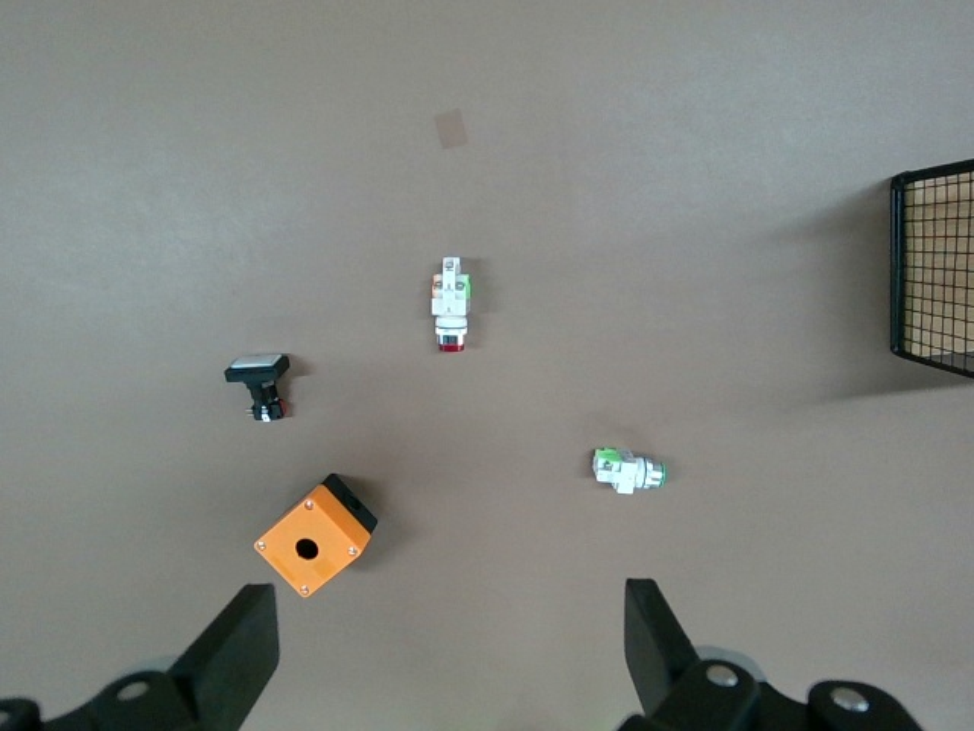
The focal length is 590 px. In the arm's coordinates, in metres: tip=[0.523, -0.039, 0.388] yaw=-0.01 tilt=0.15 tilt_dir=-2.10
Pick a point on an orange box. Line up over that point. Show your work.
Orange box: at (323, 533)
Spot straight below the gripper: (512, 344)
Error right in the image ≈ -0.172 m
Error up in the image ≈ -0.162 m
Image right, in the arm's axes = (cos(yaw), sin(yaw)) = (cos(-0.01), sin(-0.01)) = (1.000, -0.010)
Image up, in the arm's axes = (-sin(yaw), cos(yaw)) = (0.010, 1.000)
Move = error right * image right + error up * image up = -0.172 * (1.000, -0.010) + (-0.162) * (0.010, 1.000) = (-0.174, -0.160) m
New position = tip + move = (0.523, -0.039) + (-0.174, -0.160) = (0.349, -0.199) m
Length of the move = sqrt((-0.174)^2 + (-0.160)^2) = 0.236 m
Lined up before moving (within 0.02 m)? 0.236 >= 0.02, so no
